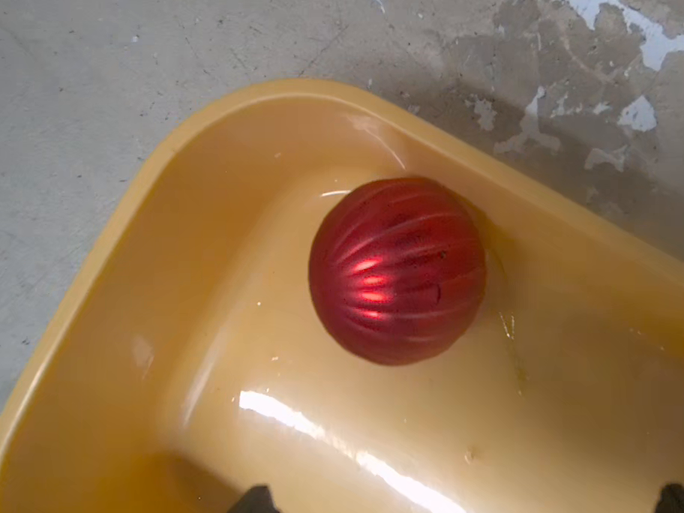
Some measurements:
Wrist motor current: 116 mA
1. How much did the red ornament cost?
I can't tell its price from the photo.
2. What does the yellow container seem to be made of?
Glossy plastic, by the look of it
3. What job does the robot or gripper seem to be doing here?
Probably picking up or placing a red ornament
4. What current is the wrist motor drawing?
The wrist motor is drawing 116 mA.
5. What's the depth to the yellow tray at pixel (73, 405)? (in cm)
16.8 cm from the camera.
